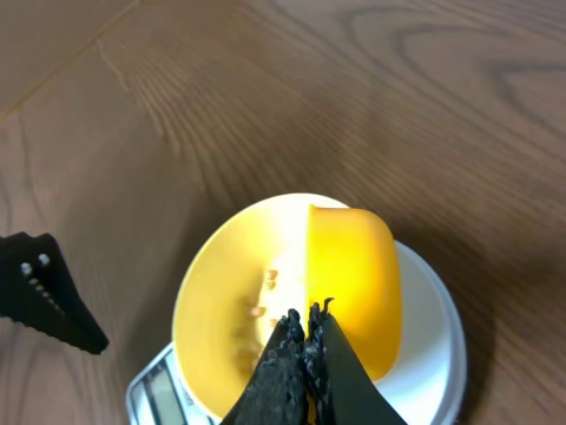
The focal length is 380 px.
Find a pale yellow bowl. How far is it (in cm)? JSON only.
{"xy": [265, 230], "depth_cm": 23.4}
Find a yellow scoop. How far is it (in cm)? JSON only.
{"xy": [294, 254], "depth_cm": 23.7}
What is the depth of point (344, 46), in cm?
40.7
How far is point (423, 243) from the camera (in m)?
0.258
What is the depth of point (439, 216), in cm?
26.4
